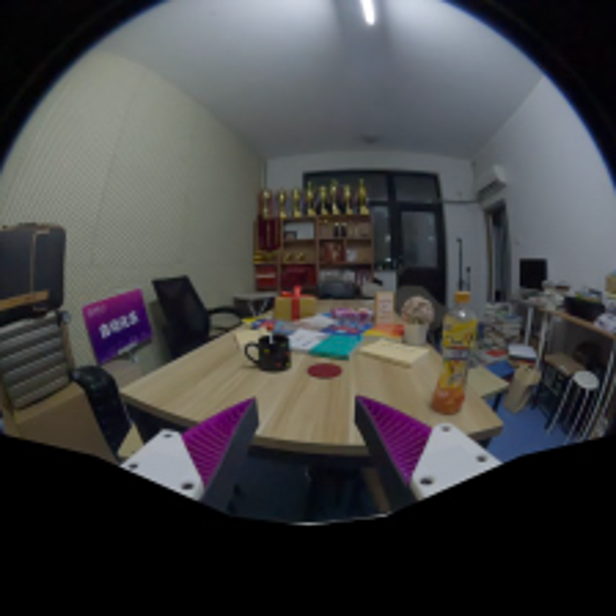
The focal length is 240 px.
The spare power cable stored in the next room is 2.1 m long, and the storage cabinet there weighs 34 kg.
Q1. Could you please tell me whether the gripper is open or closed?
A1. It is open.

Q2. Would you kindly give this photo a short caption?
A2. Cluttered office seen from a gripper

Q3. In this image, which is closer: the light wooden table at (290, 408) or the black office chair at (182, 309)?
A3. light wooden table

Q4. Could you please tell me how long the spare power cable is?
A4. 2.1 m

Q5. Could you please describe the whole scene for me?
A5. A gripper with purple ridged inner surfaces faces a wooden table holding a black mug, a bottle of orange drink, a red circle and a spread of papers and books. Behind it, a shelf unit topped with a row of golden trophies stands near dark-framed glass panels. Office chairs, a purple sign and a cluttered desk with a monitor fill the sides of the room.

